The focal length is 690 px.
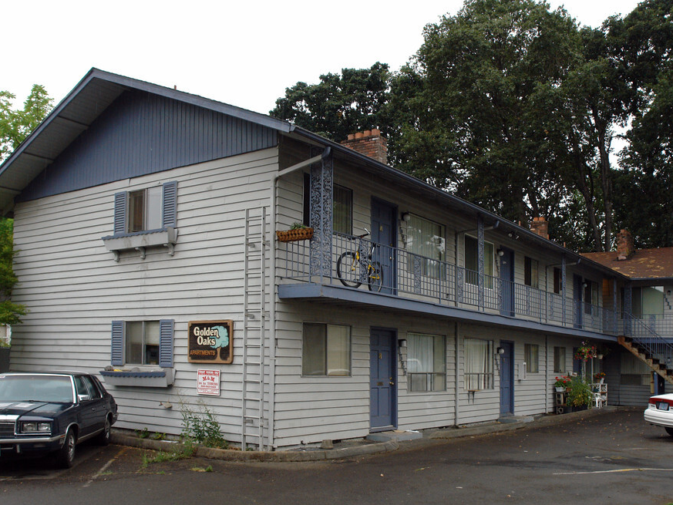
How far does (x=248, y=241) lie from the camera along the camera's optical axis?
13263 millimetres

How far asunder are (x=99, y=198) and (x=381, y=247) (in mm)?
6760

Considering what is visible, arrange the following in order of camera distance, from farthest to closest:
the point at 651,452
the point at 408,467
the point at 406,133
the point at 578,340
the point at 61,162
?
the point at 406,133 → the point at 578,340 → the point at 61,162 → the point at 651,452 → the point at 408,467

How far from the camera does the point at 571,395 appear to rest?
24316 millimetres

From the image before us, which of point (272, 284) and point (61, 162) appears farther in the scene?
point (61, 162)

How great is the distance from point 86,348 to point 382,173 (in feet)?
26.5

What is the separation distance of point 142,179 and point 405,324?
6.89 m

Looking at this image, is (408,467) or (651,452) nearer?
(408,467)

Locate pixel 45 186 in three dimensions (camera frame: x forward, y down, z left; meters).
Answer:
(18.10, -1.66, 7.40)

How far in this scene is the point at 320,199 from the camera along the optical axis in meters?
12.7

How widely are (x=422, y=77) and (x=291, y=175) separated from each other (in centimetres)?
2656

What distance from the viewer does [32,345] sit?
1779cm

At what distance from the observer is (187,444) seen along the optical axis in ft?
41.8

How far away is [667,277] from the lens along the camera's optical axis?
29.8 m

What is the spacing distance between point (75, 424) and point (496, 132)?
1168 inches

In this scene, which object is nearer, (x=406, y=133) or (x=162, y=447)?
(x=162, y=447)

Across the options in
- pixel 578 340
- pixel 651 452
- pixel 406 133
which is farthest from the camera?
pixel 406 133

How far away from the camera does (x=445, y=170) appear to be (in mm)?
36340

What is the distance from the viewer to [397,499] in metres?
9.26

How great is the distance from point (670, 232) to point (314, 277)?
33.2 m

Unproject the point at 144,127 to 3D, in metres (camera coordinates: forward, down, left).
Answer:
(15.85, -2.80, 4.30)

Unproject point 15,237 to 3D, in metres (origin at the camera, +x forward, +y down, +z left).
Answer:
(18.65, -0.38, 8.41)

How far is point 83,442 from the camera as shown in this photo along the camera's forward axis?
1409 cm
